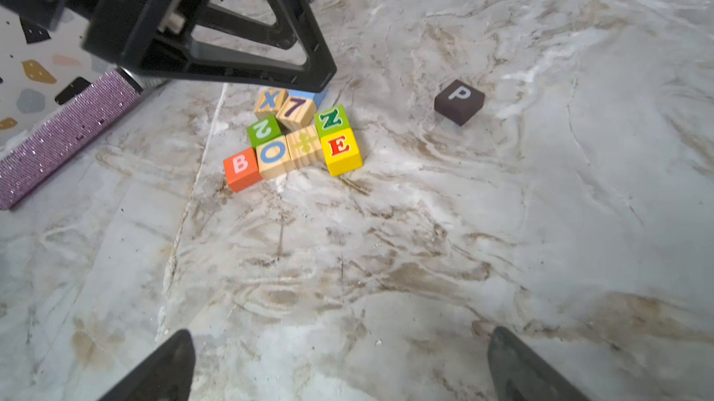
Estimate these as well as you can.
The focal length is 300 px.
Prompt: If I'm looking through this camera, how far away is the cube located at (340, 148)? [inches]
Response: 9.7 in

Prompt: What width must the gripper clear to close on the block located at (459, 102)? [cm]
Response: 3.3 cm

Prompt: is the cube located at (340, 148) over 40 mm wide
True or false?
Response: false

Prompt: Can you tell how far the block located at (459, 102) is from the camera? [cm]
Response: 25.1 cm

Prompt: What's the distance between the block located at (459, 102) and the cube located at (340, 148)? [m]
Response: 0.107 m

